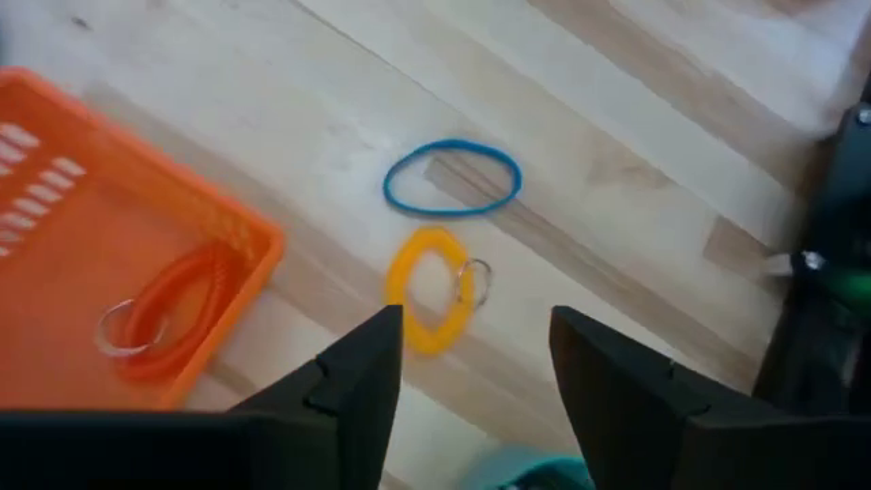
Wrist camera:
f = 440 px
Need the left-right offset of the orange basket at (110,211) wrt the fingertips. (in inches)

6.2 in left

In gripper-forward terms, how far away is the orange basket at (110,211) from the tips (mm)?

94 mm

